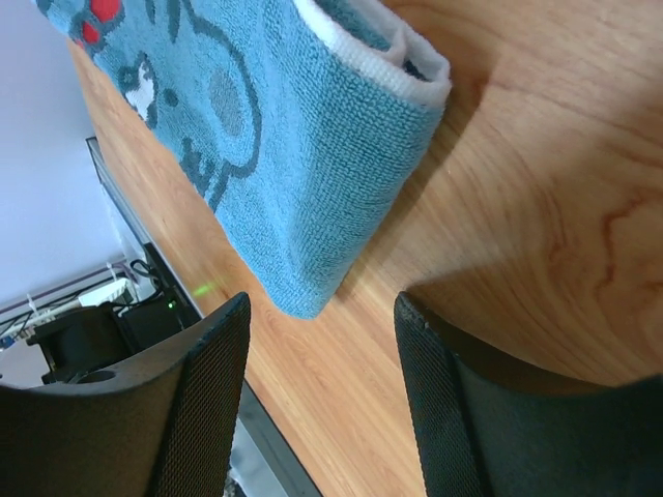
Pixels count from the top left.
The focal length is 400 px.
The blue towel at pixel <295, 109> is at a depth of 10.8 cm.
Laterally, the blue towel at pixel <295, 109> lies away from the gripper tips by 0.7 cm to the left.
